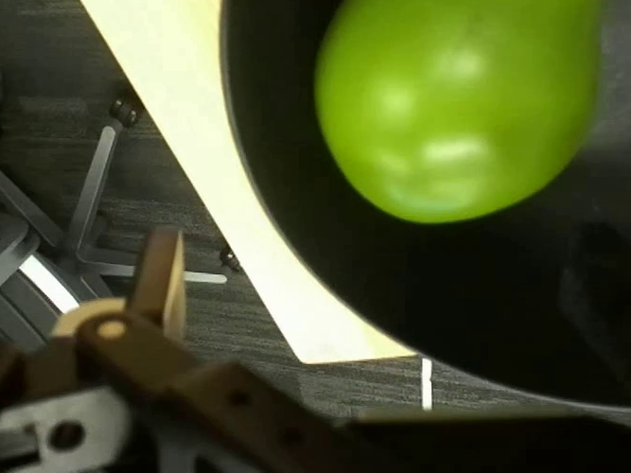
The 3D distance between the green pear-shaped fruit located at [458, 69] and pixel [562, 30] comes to 2 cm.
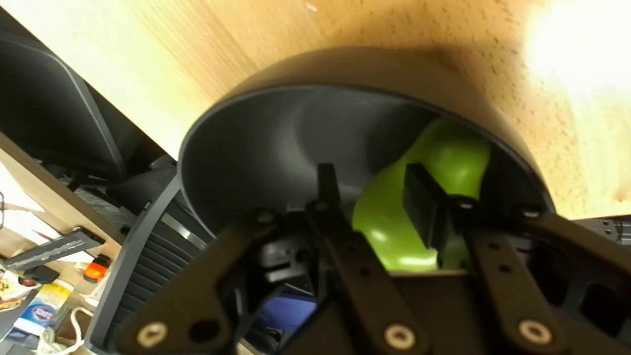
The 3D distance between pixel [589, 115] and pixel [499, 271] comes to 12 cm.
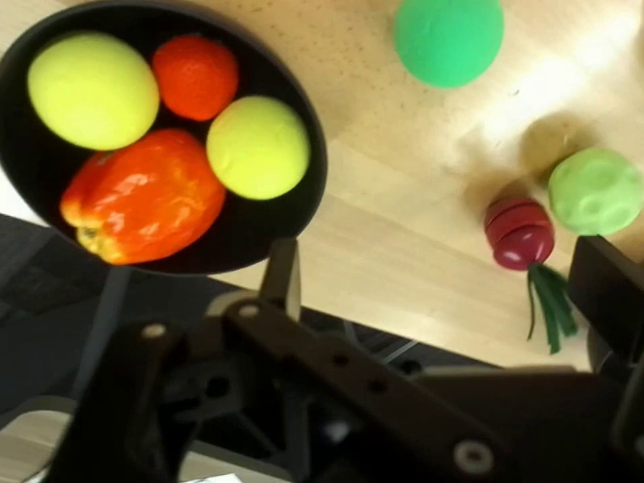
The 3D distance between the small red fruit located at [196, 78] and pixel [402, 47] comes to 11 cm.
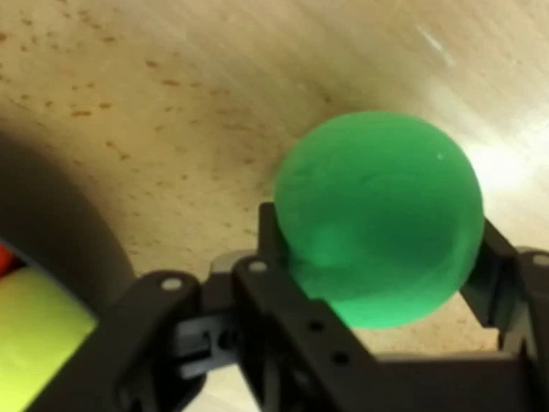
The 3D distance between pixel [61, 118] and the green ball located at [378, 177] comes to 10 cm.
